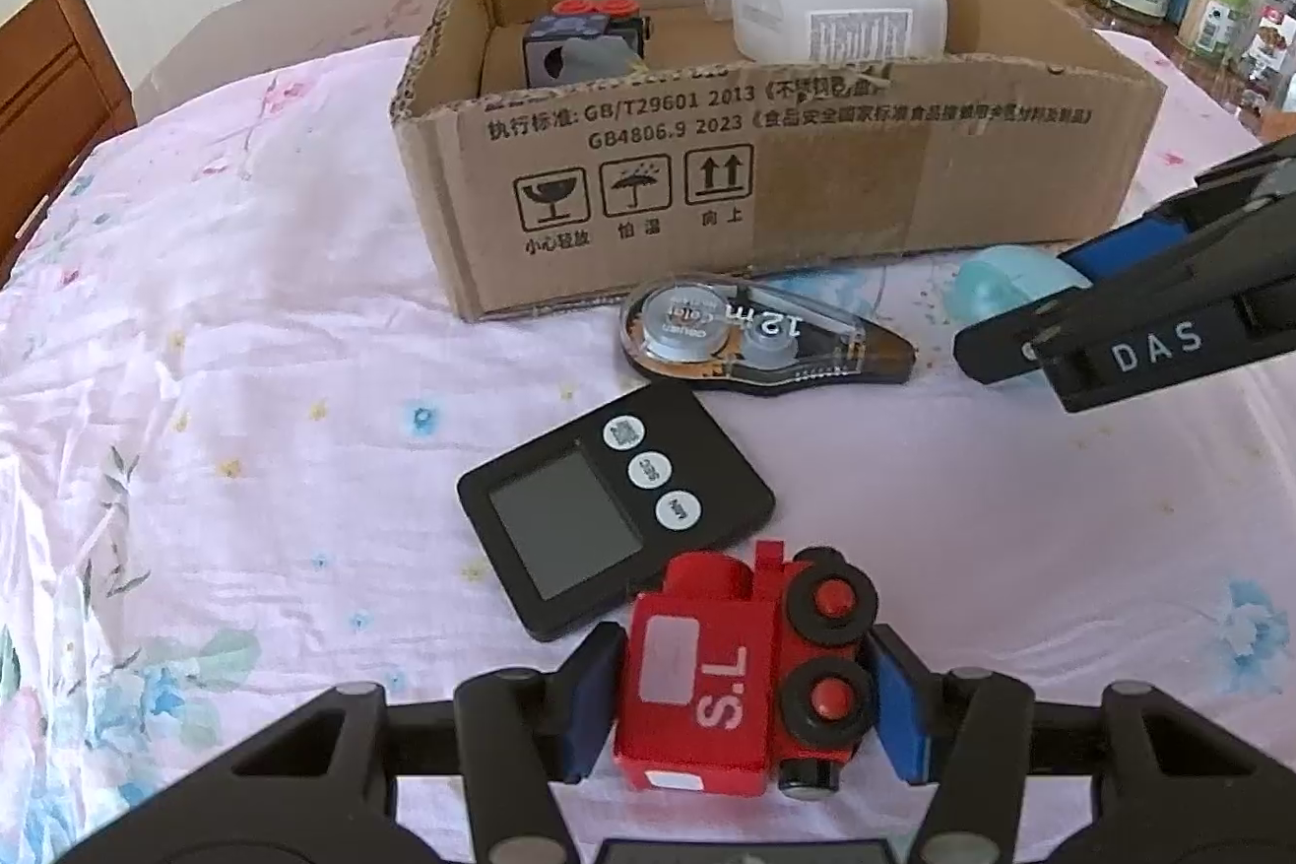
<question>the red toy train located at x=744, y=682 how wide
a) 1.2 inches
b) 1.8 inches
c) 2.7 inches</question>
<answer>b) 1.8 inches</answer>
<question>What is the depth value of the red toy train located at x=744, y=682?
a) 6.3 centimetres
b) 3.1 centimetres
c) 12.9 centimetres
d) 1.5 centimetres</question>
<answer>c) 12.9 centimetres</answer>
